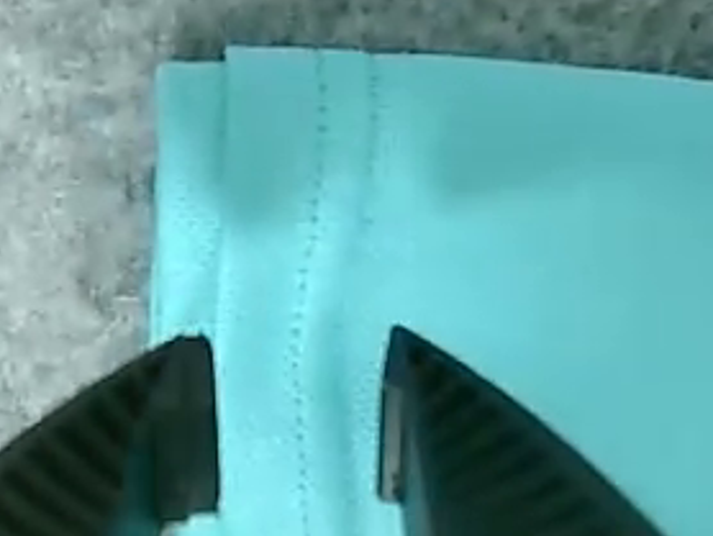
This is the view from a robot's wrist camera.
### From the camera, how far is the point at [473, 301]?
15.5 cm

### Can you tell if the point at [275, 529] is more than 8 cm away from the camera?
Yes

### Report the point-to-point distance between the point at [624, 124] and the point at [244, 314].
5.5 cm

